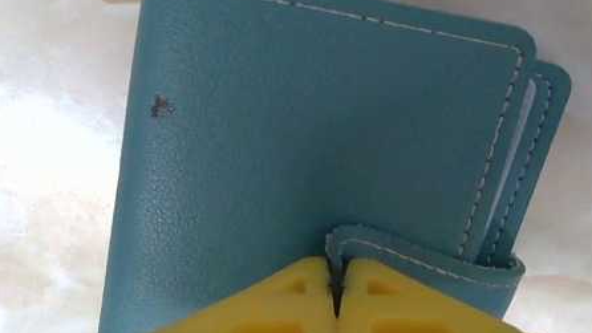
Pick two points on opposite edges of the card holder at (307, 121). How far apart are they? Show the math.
Real span ~ 7.8 cm
Edge pixels: (120, 166), (519, 219)
Span in the image = sqrt((519 - 120)**2 + (219 - 166)**2) = 403 px
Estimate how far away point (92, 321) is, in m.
0.119
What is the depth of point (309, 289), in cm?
7.9
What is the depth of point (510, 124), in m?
0.092
